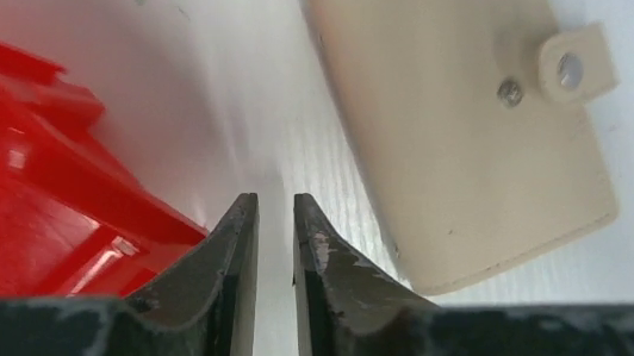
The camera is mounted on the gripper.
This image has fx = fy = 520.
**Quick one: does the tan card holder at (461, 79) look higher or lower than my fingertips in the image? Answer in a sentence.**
In the image, the tan card holder at (461, 79) appears higher than the fingertips.

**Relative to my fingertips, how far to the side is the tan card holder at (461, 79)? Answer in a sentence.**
The left-right offset of the tan card holder at (461, 79) with respect to the end effector is 5.8 centimetres to the right.

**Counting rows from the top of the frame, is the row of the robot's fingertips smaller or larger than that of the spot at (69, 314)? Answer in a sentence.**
The row number is smaller for the robot's fingertips.

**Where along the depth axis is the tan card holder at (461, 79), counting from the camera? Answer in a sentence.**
The distance between the lens and the tan card holder at (461, 79) is 15.9 centimetres.

